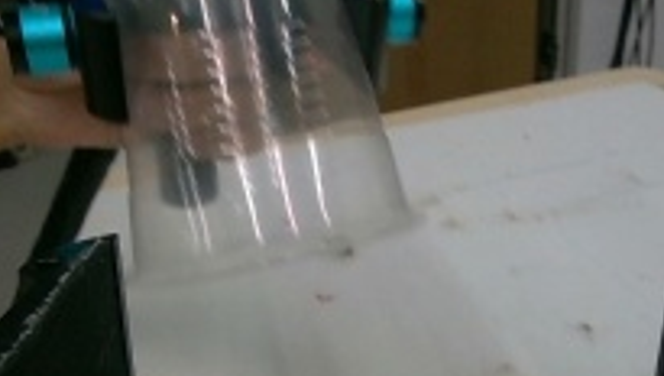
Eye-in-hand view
Distance of the point at (578, 312) from the lens? A rough figure will do.
35 cm
Distance of the point at (170, 53) from the lens? A rough figure will do.
14 cm
Distance of the point at (432, 76) from the lens? A rough figure will do.
205 cm
Distance of the point at (299, 163) from the lens? A rough figure will do.
14 cm
Distance of the point at (487, 50) from the lens? A rough figure will do.
205 cm
Distance of the point at (639, 316) from the lens? A rough figure will do.
34 cm
